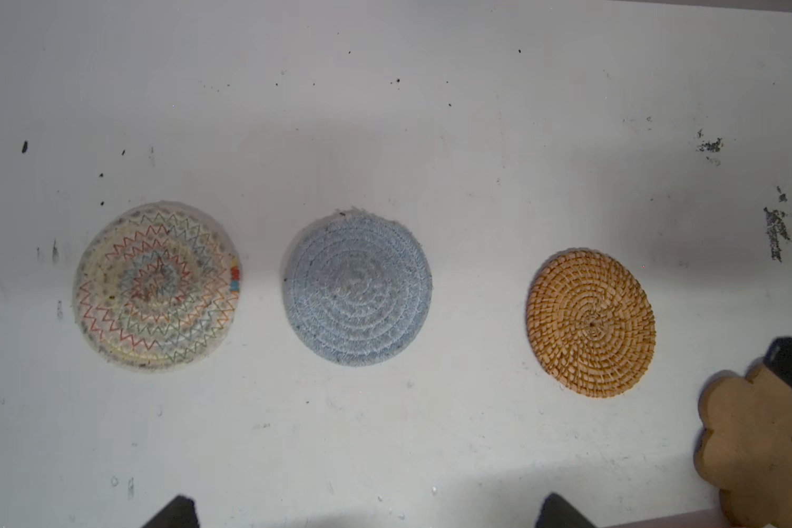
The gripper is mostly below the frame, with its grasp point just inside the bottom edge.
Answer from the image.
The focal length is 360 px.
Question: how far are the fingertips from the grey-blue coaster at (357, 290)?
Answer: About 6.8in from the grey-blue coaster at (357, 290).

